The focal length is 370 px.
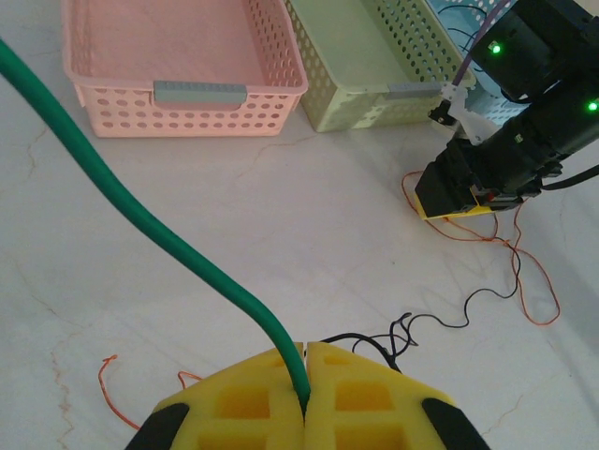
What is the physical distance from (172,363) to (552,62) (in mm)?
374

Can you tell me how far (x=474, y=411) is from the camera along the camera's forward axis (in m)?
0.351

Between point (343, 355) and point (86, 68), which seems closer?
point (343, 355)

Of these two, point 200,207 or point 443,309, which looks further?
point 443,309

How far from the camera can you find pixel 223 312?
0.321 metres

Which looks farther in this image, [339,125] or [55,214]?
[339,125]

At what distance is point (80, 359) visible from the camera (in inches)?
10.83

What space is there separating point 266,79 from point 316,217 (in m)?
0.187

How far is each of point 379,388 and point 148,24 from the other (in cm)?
49.9

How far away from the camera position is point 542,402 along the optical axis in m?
0.376

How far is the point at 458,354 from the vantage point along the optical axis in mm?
372

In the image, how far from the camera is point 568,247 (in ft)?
1.617

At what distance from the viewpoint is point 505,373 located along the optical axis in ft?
1.243

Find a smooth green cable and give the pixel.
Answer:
(140, 211)

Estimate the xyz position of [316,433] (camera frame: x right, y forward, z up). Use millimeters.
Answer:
(3, 56, -32)

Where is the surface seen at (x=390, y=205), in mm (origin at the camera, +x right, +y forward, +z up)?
(106, 432, 22)

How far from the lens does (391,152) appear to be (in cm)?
47.1

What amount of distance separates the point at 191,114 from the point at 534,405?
0.449 m
